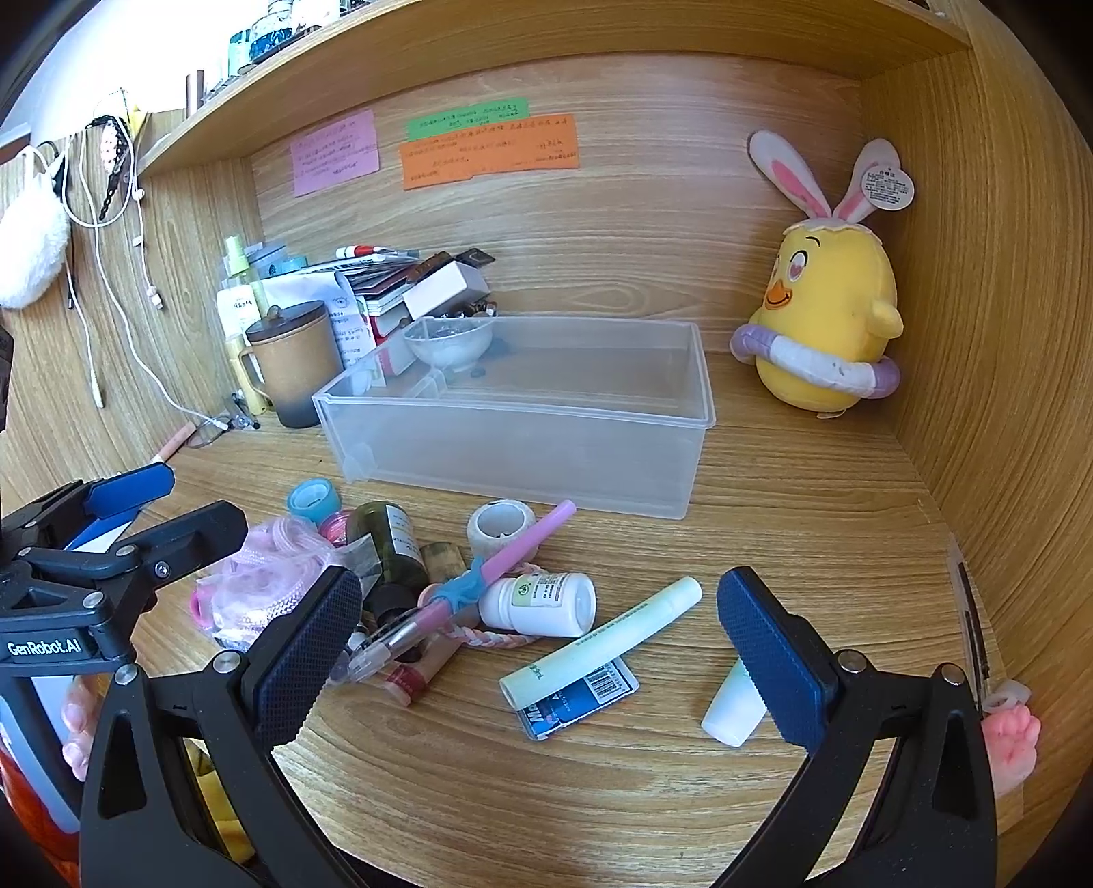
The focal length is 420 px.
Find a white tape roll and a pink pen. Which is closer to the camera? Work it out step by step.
White tape roll: at (500, 524), depth ≈ 23.7 cm
Pink pen: at (472, 581), depth ≈ 18.4 cm
Compare the depths: 18.4 < 23.7
Closer to the camera: pink pen
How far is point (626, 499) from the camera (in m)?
0.252
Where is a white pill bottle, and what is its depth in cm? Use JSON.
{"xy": [539, 604], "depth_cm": 17.2}
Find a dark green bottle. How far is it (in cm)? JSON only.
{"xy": [389, 539], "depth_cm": 20.2}
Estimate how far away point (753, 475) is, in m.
0.275
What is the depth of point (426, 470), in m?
0.285
